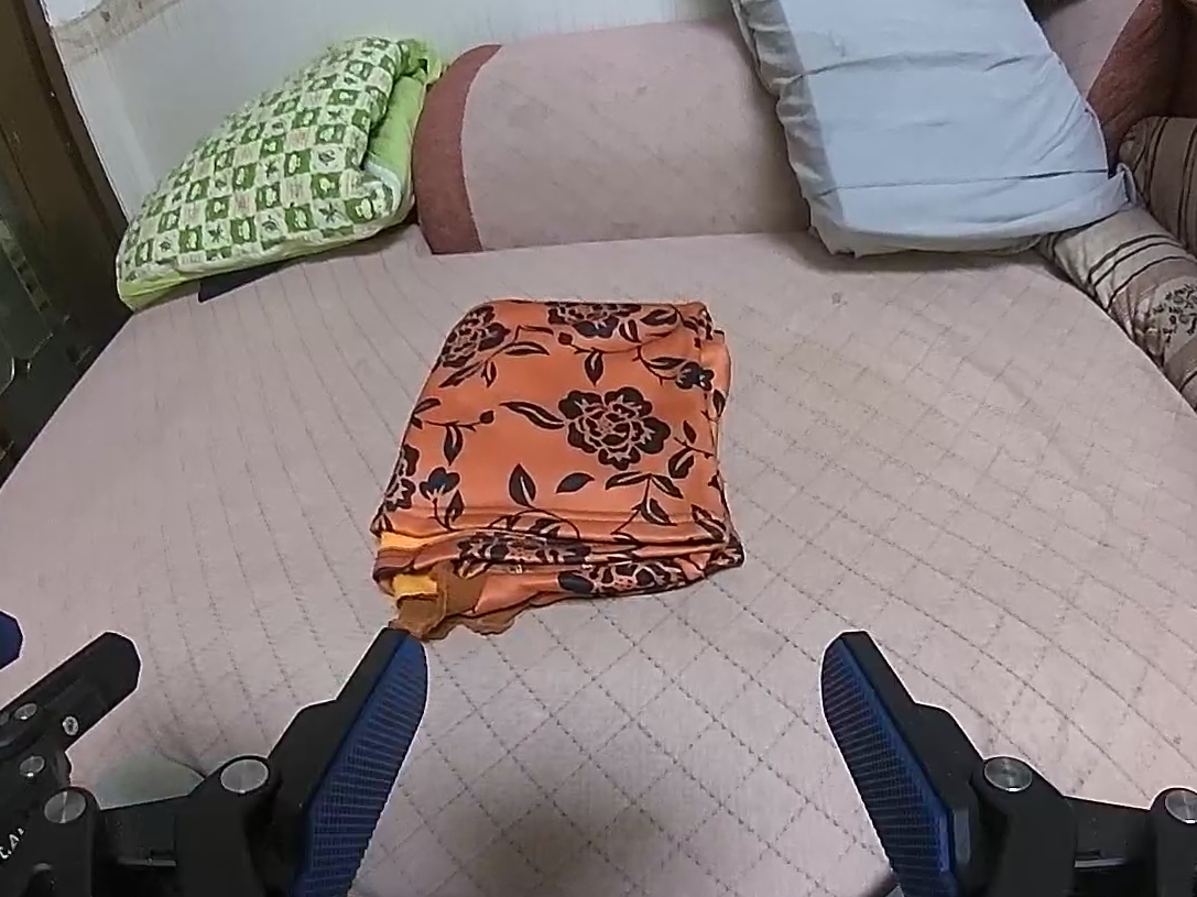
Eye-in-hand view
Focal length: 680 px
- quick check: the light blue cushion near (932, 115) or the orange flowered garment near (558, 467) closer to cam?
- the orange flowered garment
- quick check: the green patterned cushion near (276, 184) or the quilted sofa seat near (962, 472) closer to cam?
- the quilted sofa seat
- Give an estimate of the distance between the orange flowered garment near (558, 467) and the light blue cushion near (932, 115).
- 50.7 cm
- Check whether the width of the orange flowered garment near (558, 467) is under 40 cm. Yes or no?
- yes
